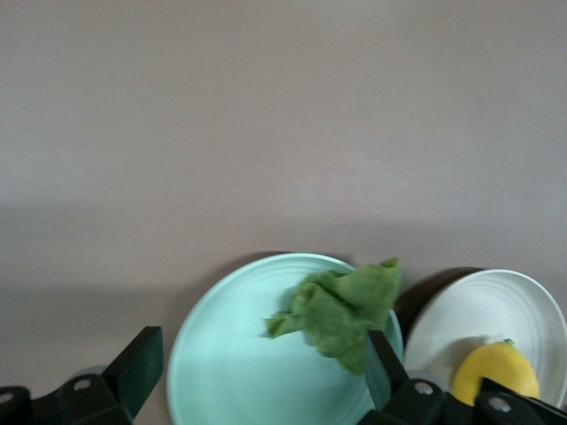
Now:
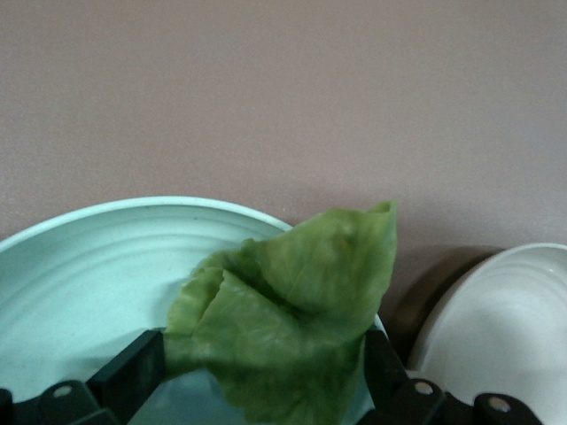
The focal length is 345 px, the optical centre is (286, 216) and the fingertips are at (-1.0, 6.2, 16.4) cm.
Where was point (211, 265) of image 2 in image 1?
[309, 281]
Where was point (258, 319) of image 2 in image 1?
[332, 309]
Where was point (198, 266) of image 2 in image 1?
[301, 280]
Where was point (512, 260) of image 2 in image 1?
[480, 277]
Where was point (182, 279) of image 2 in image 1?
[294, 286]
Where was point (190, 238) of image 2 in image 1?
[299, 268]
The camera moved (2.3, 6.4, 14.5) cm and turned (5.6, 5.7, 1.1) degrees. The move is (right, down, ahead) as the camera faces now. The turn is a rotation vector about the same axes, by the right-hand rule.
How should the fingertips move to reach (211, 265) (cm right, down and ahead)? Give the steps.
In image 1: (309, 281)
Lens distortion: small
Corrected for the turn = (309, 281) rotated by (-5.6, -5.7, -1.1) degrees = (276, 316)
Shift in x = 276 - 211 = 65 px
Pixels from centre = 276 - 286 = -10 px
Depth = (focal length * move right - pixels from centre * move ahead) / shift = (345 * 2.3 - (-10) * 14.5) / 65 = (793.5 - (-145)) / 65 = 938.5 / 65 = 14.4 cm
Right of the camera = (x - centre x) * depth / focal length = (211 - 286) * 14.4 / 345 = -3.1 cm
Down from the camera = (y - centre y) * depth / focal length = (265 - 216) * 14.4 / 345 = 2.0 cm
Offset = (right, down, depth) - fingertips = (-3.1, 2.0, 14.4) - (-1.0, 6.2, 16.4) = (-2.1, -4.2, -2.0) cm
Between the fingers? no
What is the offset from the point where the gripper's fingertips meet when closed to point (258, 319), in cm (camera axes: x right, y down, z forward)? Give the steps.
In image 1: (332, 309)
Lens distortion: small
Corrected for the turn = (332, 309) rotated by (-5.6, -5.7, -1.1) degrees = (300, 345)
Shift in x = 300 - 258 = 42 px
Pixels from centre = 300 - 286 = 14 px
Depth = (focal length * move right - pixels from centre * move ahead) / shift = (345 * 2.3 - 14 * 14.5) / 42 = (793.5 - 203) / 42 = 590.5 / 42 = 14.1 cm
Right of the camera = (x - centre x) * depth / focal length = (258 - 286) * 14.1 / 345 = -1.1 cm
Down from the camera = (y - centre y) * depth / focal length = (319 - 216) * 14.1 / 345 = 4.2 cm
Offset = (right, down, depth) - fingertips = (-1.1, 4.2, 14.1) - (-1.0, 6.2, 16.4) = (-0.1, -2.0, -2.3) cm
Between the fingers? no
